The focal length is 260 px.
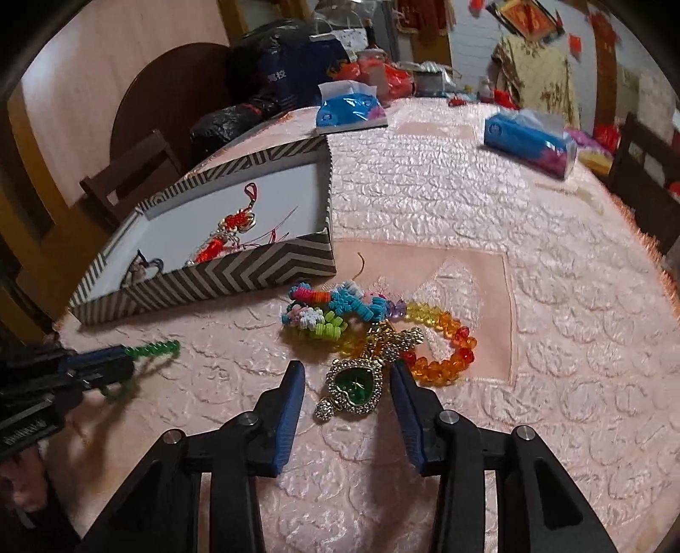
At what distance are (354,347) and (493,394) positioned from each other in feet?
0.250

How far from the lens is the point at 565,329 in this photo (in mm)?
116

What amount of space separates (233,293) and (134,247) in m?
0.265

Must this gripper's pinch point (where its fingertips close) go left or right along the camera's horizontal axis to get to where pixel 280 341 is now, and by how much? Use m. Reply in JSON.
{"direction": "left", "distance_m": 0.037}

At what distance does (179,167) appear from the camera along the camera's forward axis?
77.5cm

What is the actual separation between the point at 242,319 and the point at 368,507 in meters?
0.135

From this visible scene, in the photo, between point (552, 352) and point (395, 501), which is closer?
point (395, 501)

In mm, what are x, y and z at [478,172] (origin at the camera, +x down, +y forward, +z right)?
(-150, 244, 157)

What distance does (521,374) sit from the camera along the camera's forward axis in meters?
0.109

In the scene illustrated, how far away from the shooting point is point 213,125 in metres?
0.674

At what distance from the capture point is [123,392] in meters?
0.143

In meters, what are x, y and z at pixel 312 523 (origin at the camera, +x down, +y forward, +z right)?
(0.097, 0.085, -0.013)

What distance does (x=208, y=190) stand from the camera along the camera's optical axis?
325 mm

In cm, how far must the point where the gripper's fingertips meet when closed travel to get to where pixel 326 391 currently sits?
1.2

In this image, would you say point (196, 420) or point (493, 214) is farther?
point (493, 214)

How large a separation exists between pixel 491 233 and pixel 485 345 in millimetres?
101

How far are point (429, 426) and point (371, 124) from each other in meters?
0.483

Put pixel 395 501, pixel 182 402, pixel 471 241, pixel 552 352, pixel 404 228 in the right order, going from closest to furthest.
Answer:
1. pixel 395 501
2. pixel 552 352
3. pixel 182 402
4. pixel 471 241
5. pixel 404 228

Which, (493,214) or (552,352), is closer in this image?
(552,352)

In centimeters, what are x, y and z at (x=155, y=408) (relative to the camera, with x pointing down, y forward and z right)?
(7.0, 13.2, -12.4)

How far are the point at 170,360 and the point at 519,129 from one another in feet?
1.512

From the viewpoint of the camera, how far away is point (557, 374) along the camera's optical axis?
102mm

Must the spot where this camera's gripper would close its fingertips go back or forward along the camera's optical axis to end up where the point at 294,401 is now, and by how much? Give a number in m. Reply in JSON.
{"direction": "back", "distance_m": 0.030}

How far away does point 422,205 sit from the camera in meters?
0.213

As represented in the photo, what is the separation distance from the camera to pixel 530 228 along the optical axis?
6.83 inches

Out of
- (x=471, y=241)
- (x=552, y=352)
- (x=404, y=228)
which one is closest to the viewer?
(x=552, y=352)

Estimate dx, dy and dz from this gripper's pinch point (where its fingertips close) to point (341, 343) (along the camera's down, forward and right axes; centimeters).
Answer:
(-1.5, 1.0, -0.1)
